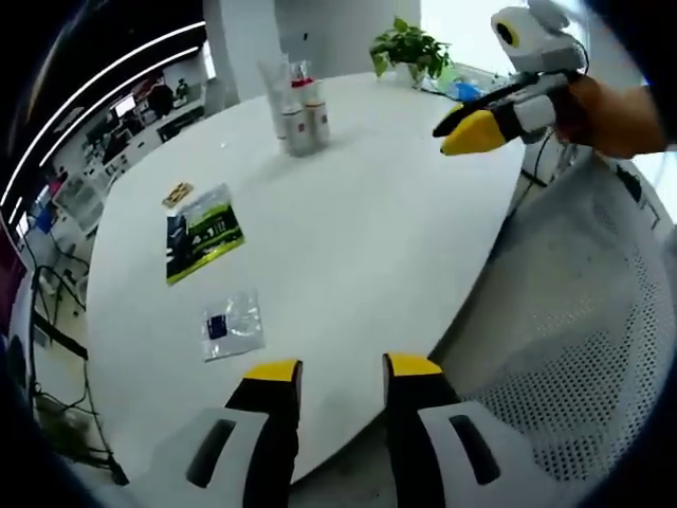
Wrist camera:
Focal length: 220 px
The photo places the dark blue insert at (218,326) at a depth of 7.0 in.
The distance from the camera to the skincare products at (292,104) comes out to 11.3 in.
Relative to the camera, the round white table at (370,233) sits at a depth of 9.3 in.
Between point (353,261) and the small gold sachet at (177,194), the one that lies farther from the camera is the small gold sachet at (177,194).
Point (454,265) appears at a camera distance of 8.0 in.
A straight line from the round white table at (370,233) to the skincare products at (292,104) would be 9.5 in long.
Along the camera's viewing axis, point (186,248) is 9.5 in out.
